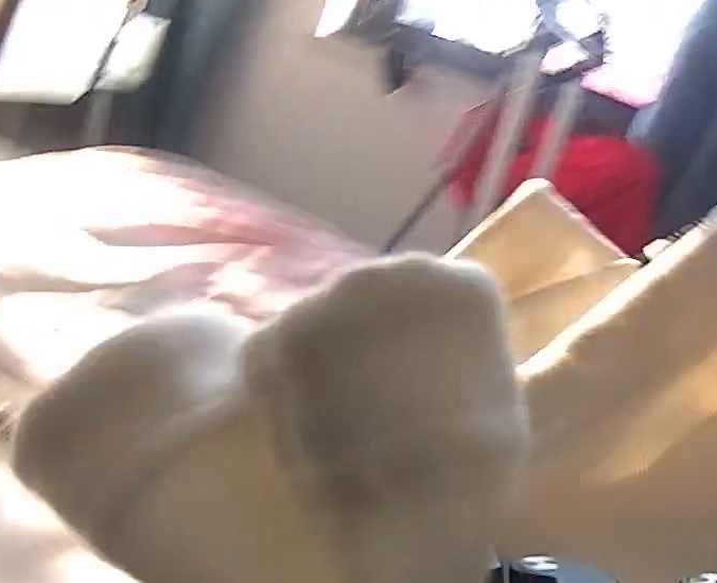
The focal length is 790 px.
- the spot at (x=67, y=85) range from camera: 152 cm.
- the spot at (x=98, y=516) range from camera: 8 cm.
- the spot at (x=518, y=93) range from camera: 115 cm.
